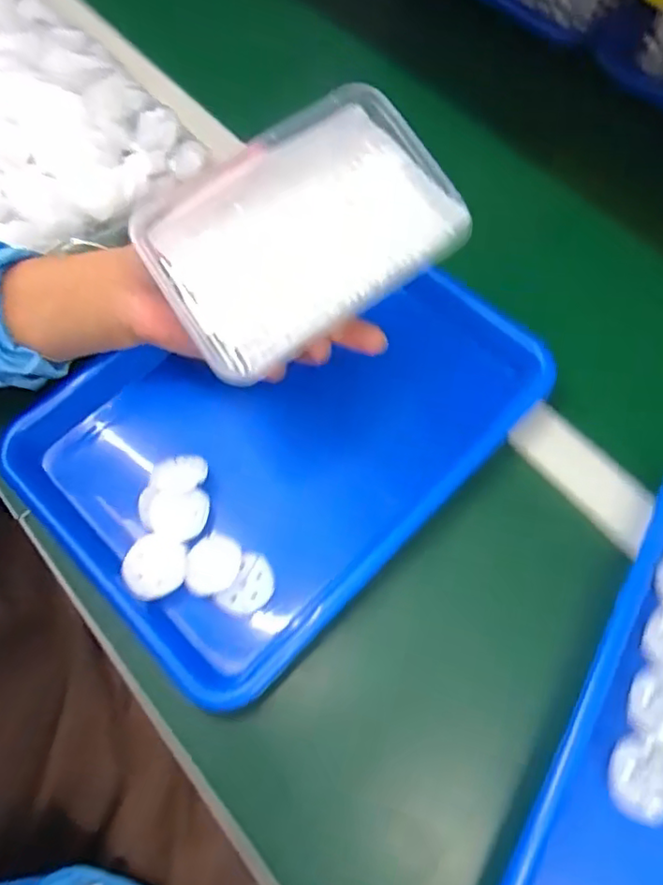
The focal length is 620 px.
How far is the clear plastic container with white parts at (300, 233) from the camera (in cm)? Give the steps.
Edges: (172, 310), (426, 147)
Actual span ≈ 17.6 cm
Apparent span = √((426 - 172)² + (310 - 147)²) = 302 px
Depth = focal length × actual span / apparent span = 620 × 17.6 / 302 = 36.1 cm
